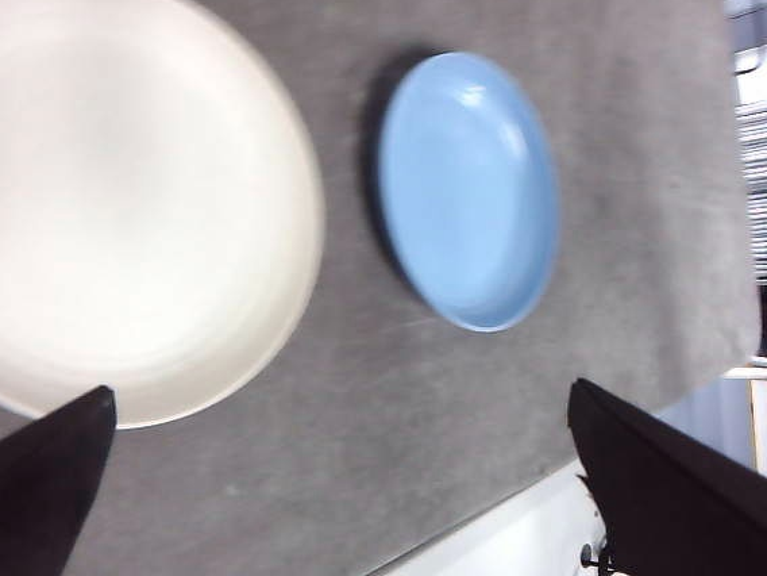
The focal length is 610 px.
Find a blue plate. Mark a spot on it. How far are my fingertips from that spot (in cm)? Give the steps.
Where the fingertips would meet: at (349, 399), depth ≈ 12.3 cm
Blue plate: at (470, 192), depth ≈ 46.2 cm
Ahead = object depth − fingertip depth = 46.2 − 12.3 = 33.9 cm
Right of the fingertips ≈ 9.4 cm
Down from the fingertips ≈ -7.5 cm
Straight-line distance = √(ahead² + right² + down²) = √(33.9² + 9.4² + (-7.5)²) = 36.0 cm
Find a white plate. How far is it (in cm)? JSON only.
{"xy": [92, 183], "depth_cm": 28.5}
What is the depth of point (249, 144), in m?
0.339
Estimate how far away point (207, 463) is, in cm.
31.3
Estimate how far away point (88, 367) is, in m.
0.276
